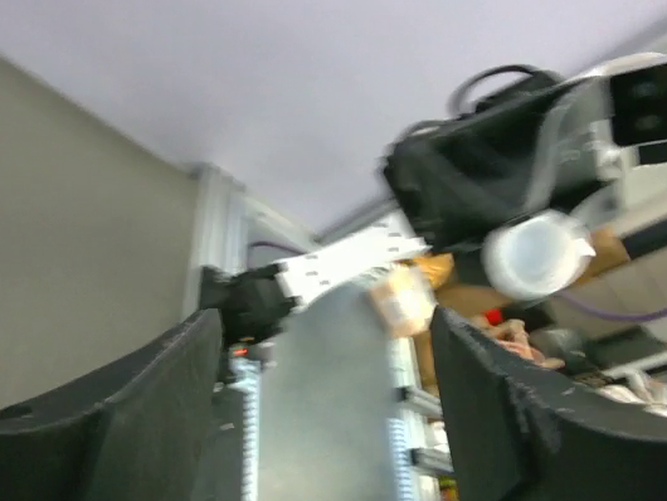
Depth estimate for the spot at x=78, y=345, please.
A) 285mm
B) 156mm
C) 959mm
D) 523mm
D)
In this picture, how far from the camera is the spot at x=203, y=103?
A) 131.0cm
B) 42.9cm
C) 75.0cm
C)
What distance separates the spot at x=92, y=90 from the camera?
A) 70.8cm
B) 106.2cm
A)
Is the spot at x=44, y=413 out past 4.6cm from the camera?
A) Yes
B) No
A)
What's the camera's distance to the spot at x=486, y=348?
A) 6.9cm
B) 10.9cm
B)
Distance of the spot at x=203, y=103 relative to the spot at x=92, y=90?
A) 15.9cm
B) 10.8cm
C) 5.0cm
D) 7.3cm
A)
